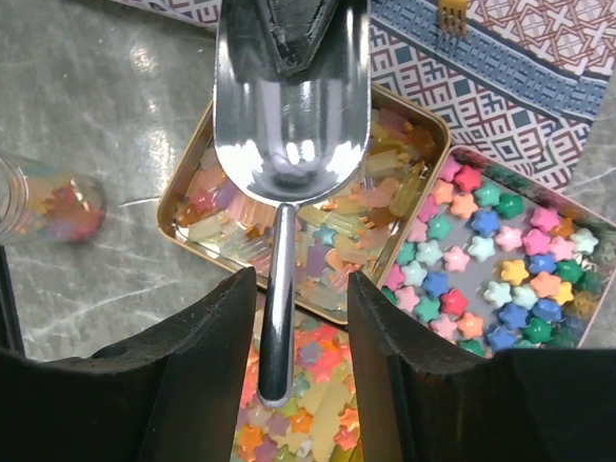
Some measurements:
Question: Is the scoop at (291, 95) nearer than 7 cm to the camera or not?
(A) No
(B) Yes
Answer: (A) No

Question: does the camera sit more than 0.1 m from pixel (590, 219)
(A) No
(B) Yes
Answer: (B) Yes

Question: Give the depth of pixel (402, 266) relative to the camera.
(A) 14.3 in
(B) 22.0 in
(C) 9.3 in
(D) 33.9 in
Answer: (A) 14.3 in

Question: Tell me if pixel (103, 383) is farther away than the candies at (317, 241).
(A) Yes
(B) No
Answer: (B) No

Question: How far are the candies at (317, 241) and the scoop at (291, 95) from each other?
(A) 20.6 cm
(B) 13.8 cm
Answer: (A) 20.6 cm

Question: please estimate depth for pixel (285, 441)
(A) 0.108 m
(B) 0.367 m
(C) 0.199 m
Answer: (B) 0.367 m

